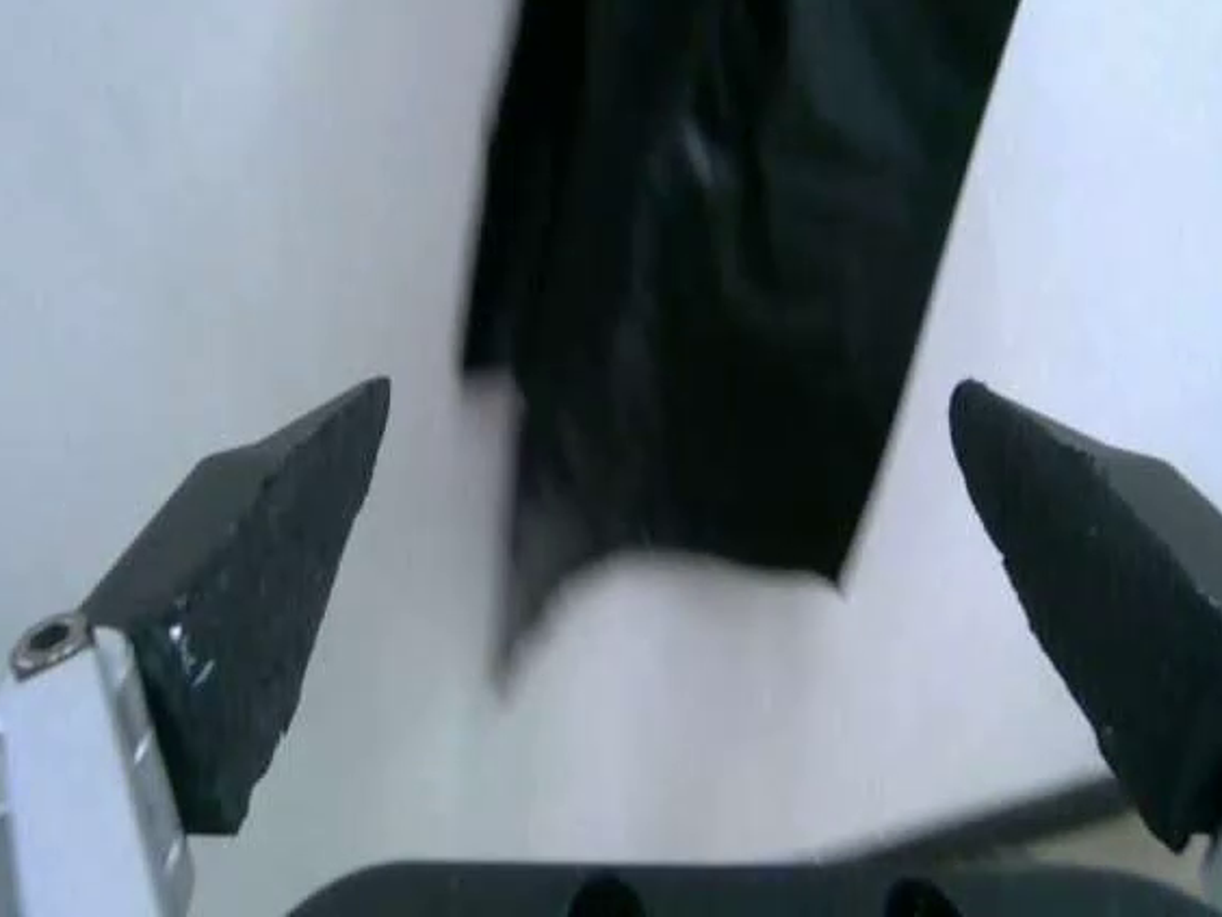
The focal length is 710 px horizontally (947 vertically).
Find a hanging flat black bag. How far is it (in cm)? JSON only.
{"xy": [750, 248], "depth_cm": 40.5}
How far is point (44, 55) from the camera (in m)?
0.30
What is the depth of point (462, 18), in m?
0.36
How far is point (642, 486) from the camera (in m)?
0.44
